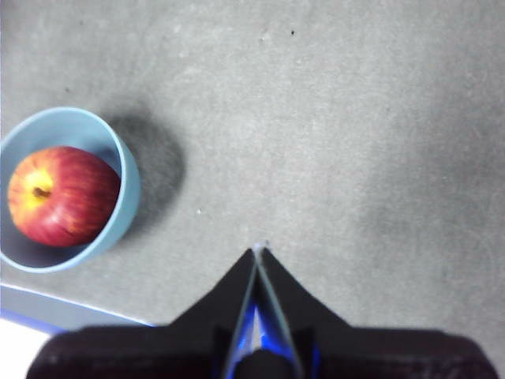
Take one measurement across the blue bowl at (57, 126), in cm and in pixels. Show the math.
Physical span ~ 12.0 cm
Opposite edges: (70, 107), (70, 267)
Span in the image = 267 - 107 = 160 px
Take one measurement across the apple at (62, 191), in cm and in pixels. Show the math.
Physical span ~ 7.0 cm
Opposite edges: (45, 244), (77, 148)
Span in the image = sqrt((77 - 45)**2 + (244 - 148)**2) = 101 px
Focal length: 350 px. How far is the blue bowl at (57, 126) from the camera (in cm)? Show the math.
Distance = focal length * physical span / span in the image = 350 * 12.0 / 160 = 26.2 cm
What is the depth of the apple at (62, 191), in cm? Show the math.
Distance = focal length * physical span / span in the image = 350 * 7.0 / 101 = 24.3 cm
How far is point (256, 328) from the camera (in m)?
0.234
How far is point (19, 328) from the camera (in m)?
0.301
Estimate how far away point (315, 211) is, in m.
0.265
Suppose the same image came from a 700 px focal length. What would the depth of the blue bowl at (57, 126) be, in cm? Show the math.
Distance = focal length * physical span / span in the image = 700 * 12.0 / 160 = 52.5 cm
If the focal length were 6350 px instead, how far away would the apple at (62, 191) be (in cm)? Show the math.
Distance = focal length * physical span / span in the image = 6350 * 7.0 / 101 = 440.1 cm
